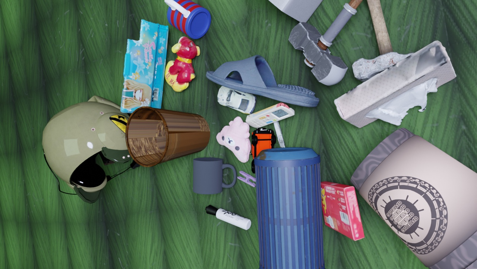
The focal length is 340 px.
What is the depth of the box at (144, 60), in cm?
86.7
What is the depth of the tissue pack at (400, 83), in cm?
57.9
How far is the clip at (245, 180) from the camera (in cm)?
79.7
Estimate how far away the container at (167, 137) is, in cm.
81.4
